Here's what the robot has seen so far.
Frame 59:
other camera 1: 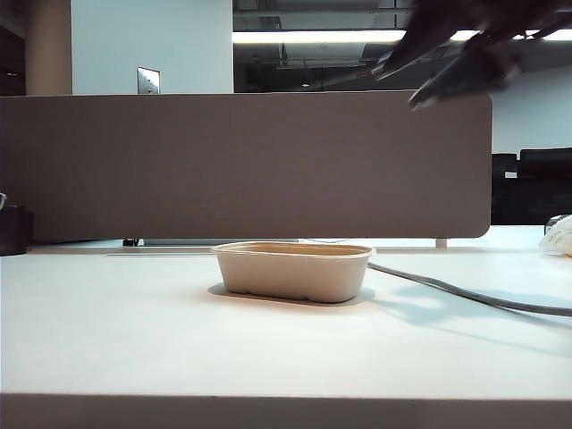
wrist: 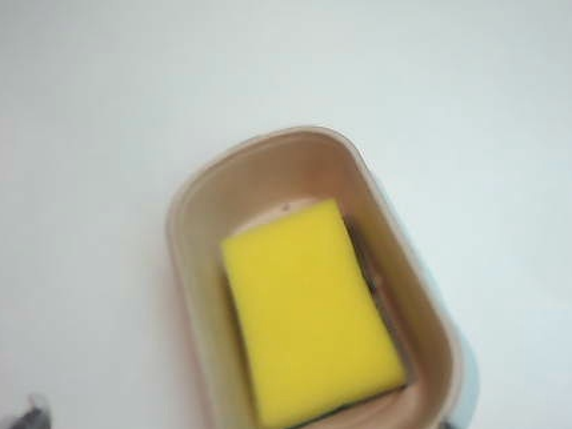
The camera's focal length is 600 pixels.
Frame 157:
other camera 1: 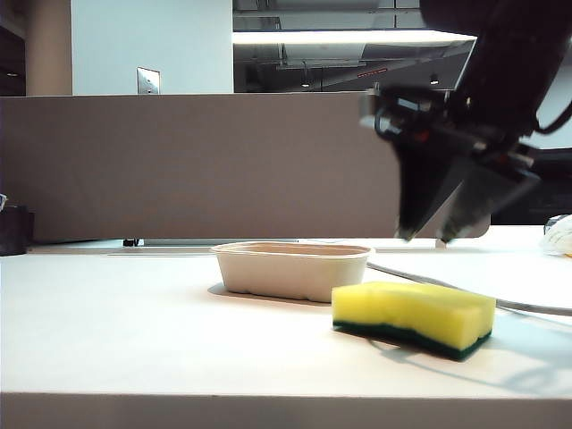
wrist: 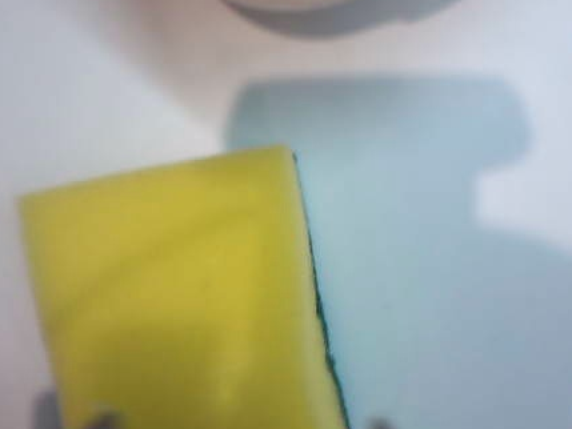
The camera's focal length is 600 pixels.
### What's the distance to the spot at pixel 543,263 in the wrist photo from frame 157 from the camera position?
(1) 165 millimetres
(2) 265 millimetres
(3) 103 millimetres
(1)

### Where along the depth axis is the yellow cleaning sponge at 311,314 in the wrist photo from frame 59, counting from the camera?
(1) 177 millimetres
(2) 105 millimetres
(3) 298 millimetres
(3)

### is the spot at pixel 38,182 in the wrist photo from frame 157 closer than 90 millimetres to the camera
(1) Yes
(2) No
(2)

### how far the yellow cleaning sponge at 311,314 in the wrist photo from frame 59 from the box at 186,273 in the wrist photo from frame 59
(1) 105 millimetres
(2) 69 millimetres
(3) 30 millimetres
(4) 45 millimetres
(2)

